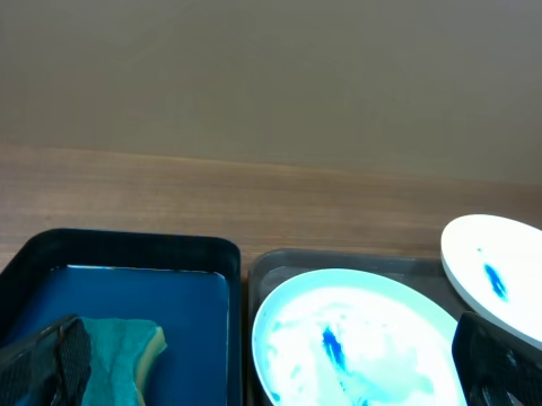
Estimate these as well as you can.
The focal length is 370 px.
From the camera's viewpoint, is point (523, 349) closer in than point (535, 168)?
yes
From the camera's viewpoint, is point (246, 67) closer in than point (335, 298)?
no
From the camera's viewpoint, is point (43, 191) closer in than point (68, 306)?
no
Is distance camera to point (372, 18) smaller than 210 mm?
no
